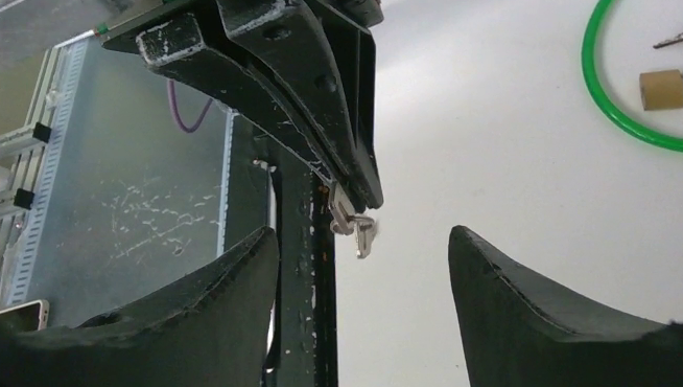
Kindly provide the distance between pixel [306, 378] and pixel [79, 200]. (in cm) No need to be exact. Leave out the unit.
47
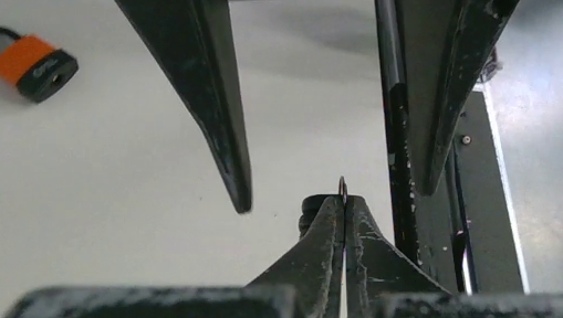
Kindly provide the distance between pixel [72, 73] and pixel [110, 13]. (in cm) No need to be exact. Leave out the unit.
7
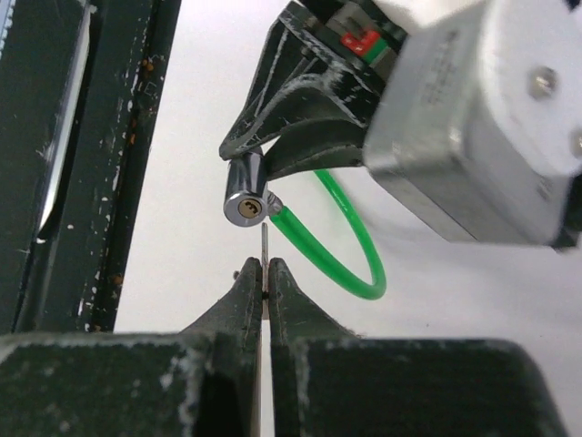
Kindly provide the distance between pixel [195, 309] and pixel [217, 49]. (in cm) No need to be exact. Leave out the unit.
27
